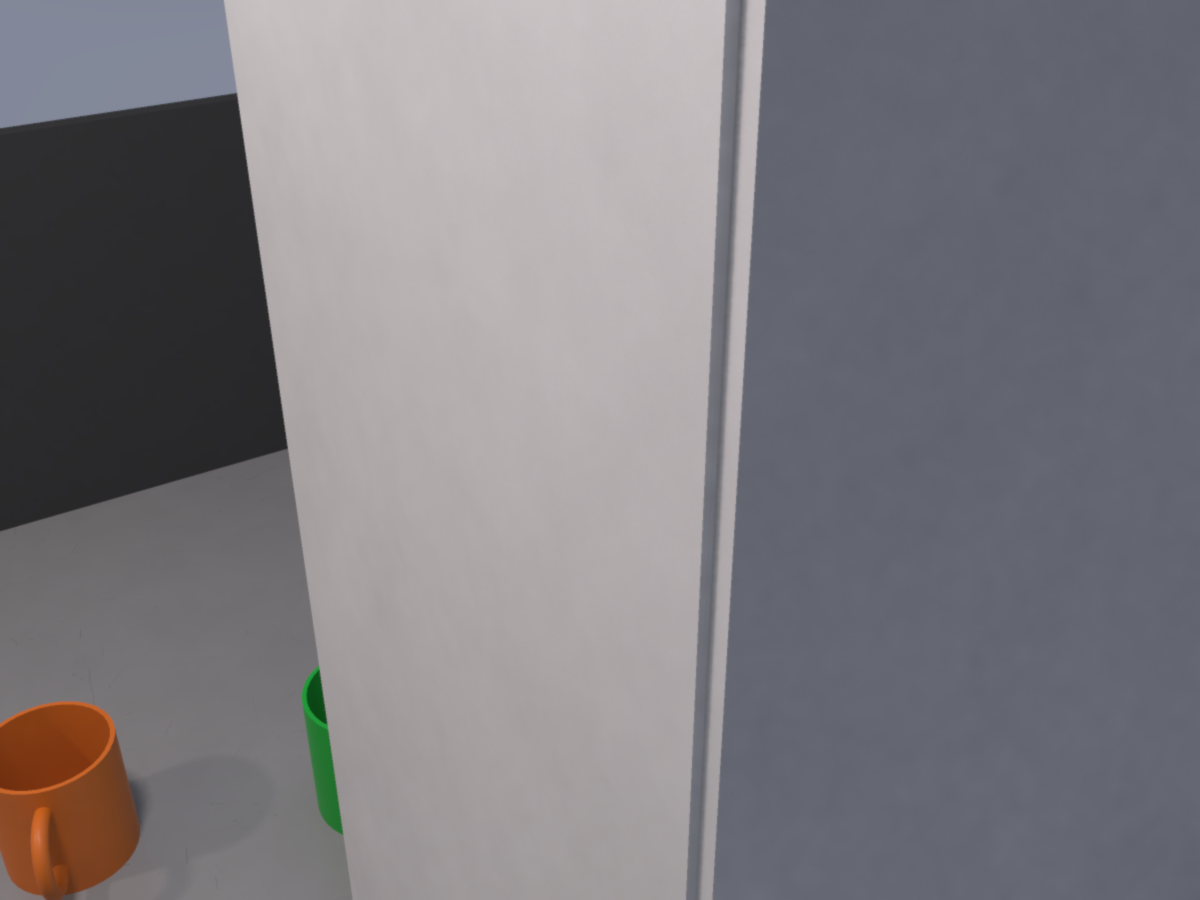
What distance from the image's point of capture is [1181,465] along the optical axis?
40.0 centimetres

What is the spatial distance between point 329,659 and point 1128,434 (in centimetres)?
43.9

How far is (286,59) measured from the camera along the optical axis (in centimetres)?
48.1

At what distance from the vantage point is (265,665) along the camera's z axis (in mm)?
1007

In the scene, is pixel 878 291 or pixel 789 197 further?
pixel 878 291

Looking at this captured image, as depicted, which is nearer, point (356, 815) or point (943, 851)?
point (943, 851)

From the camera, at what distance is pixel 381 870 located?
706 millimetres

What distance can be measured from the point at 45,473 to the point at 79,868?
0.471m

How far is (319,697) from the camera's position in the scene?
0.867m

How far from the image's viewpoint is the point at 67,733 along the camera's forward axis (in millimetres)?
850

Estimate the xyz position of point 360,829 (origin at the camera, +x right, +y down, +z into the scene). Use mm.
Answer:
(-134, 213, 725)

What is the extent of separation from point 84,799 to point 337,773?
0.176 metres

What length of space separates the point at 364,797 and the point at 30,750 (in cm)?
28.8

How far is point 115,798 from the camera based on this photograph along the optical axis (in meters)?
0.814

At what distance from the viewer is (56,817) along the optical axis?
0.783 meters

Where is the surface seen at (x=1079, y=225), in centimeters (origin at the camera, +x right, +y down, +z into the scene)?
(12.0, -5.6, 32.2)

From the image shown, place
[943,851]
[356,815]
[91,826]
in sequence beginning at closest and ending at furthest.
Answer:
[943,851]
[356,815]
[91,826]

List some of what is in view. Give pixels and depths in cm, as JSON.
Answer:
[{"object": "mug", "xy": [70, 811], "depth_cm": 78.6}]
